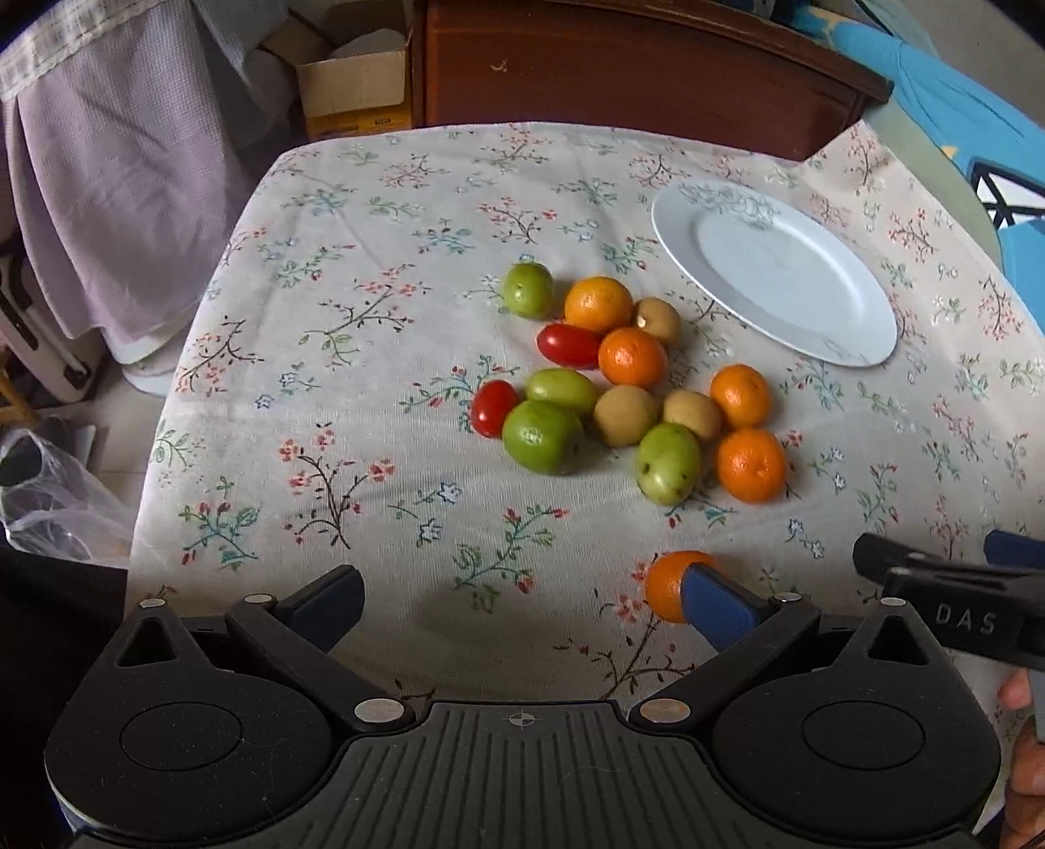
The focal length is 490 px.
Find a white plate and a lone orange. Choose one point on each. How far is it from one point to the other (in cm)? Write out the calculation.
White plate: pixel (774, 271), depth ≈ 30.1 cm
Lone orange: pixel (666, 584), depth ≈ 16.2 cm
Offset across the image ≈ 21.9 cm
Depth offset = 30.1 − 16.2 = 13.9 cm
Straight-line distance = √(offset across the image² + depth offset²) = √(21.9² + 13.9²) = 25.9 cm
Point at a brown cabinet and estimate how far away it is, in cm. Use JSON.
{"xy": [627, 65], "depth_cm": 32.0}
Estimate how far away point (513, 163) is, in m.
0.344
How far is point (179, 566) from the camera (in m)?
0.160
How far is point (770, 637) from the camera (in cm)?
7.8
